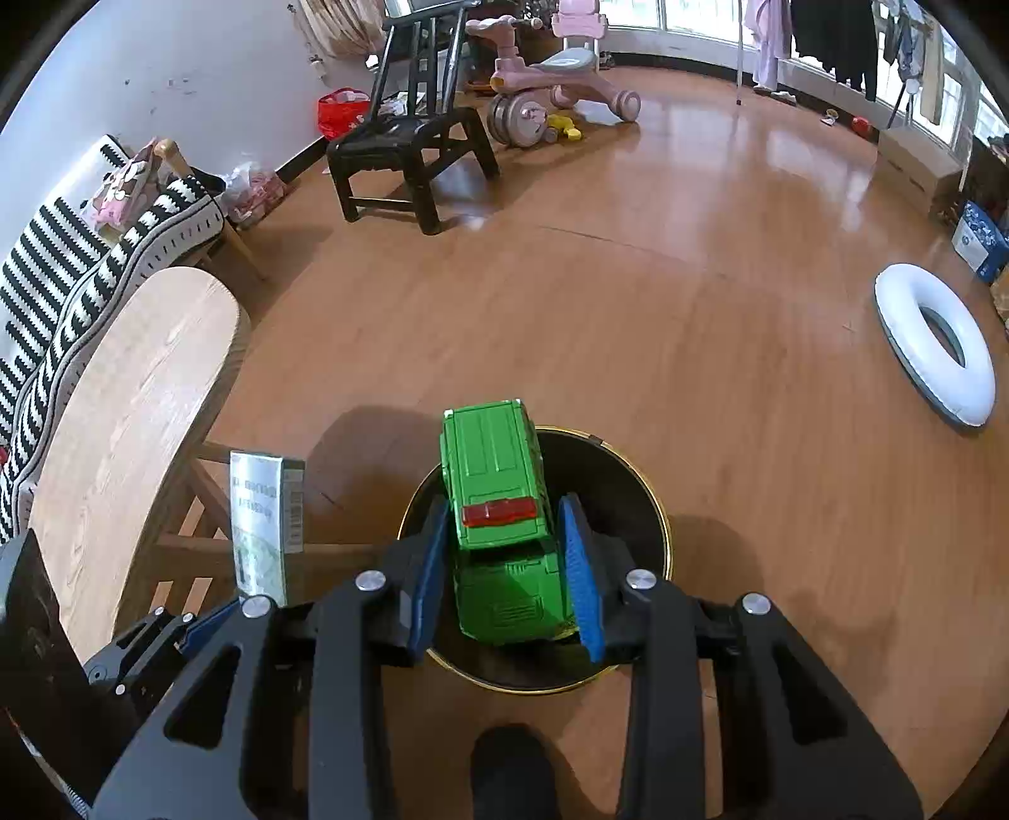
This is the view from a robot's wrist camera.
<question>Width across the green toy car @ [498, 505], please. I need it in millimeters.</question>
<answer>27 millimeters</answer>
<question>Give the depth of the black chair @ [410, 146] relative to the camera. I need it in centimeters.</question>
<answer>77.1 centimeters</answer>
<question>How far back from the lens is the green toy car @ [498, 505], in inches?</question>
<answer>4.3 inches</answer>
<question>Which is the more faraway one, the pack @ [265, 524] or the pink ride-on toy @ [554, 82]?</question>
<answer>the pink ride-on toy</answer>
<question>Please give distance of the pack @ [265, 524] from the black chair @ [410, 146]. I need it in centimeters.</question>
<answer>96.2 centimeters</answer>
